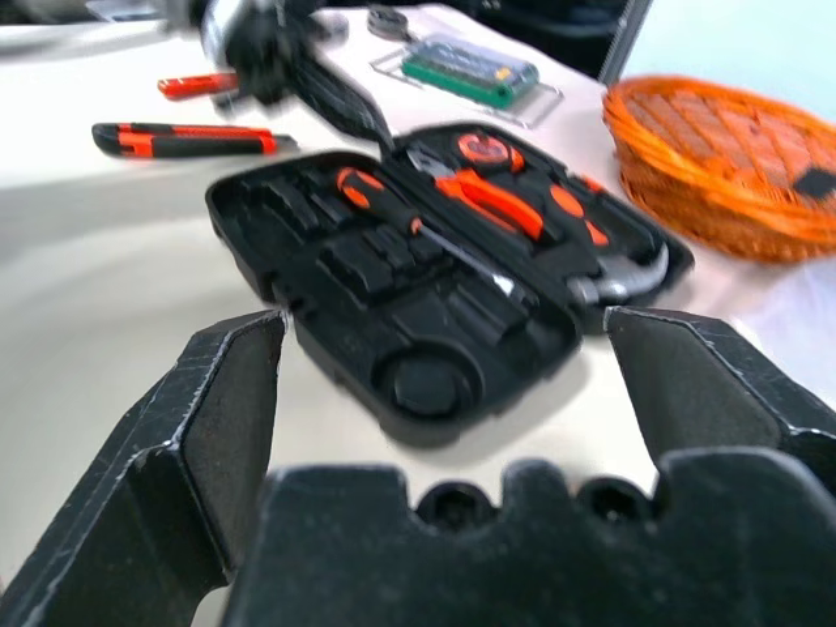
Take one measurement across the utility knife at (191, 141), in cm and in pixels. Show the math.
Actual size: about 15.1 cm
Endpoints: (94, 141), (293, 141)
Size in pixels = 293 - 94 = 199 px
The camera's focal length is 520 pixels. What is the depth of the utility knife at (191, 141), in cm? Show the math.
Distance = focal length * actual size / size in pixels = 520 * 15.1 / 199 = 39.5 cm
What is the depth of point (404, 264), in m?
0.317
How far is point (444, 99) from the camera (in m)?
0.576
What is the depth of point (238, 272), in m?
0.323
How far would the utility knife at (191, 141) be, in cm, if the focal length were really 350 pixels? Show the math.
Distance = focal length * actual size / size in pixels = 350 * 15.1 / 199 = 26.6 cm
